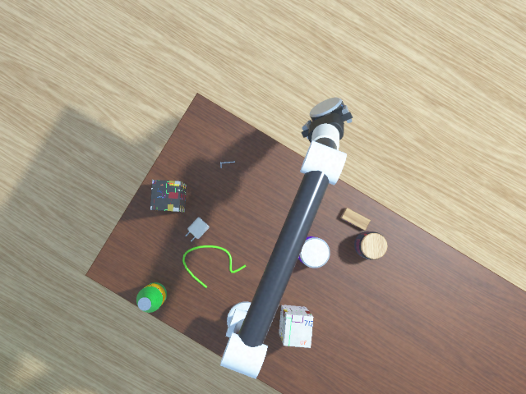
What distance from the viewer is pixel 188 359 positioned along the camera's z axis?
277.6cm

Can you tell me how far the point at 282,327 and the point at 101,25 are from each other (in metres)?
1.395

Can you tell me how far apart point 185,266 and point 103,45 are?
1097mm

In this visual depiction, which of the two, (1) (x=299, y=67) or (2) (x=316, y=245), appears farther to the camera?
(1) (x=299, y=67)

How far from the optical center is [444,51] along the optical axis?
2.832 metres

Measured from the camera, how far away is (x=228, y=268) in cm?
204.1

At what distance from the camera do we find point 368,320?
2.049 metres

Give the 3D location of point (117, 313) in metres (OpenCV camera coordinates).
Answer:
(-0.503, 0.401, 2.772)

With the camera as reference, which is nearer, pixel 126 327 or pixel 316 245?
pixel 316 245

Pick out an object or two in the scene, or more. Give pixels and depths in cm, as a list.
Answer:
- box (168, 195): 182.6 cm

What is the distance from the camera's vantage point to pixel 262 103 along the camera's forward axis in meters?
2.807

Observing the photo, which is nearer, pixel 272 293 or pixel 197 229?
pixel 272 293

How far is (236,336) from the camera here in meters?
1.606

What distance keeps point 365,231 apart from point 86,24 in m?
1.350

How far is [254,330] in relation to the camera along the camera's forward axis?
1601 mm

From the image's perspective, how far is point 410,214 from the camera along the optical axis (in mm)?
2813

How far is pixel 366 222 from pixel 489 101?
1.047 metres

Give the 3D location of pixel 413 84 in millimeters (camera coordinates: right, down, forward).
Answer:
(530, -397, 2826)
